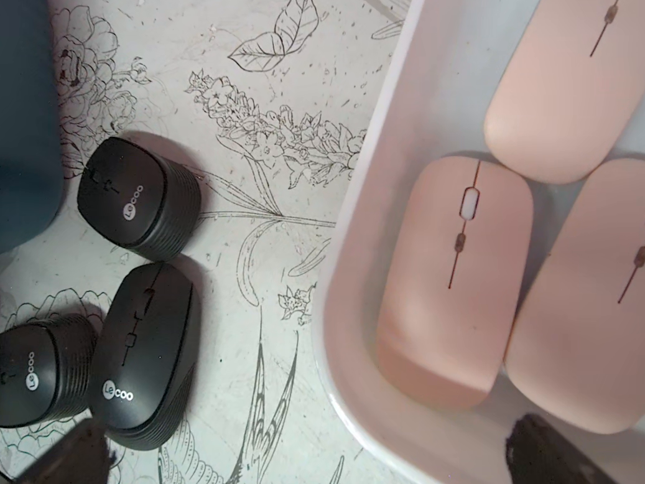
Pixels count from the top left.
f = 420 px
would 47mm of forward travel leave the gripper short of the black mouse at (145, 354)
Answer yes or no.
yes
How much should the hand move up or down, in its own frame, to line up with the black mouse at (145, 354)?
84mm down
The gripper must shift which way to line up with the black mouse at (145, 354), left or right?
left
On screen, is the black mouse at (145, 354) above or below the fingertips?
above
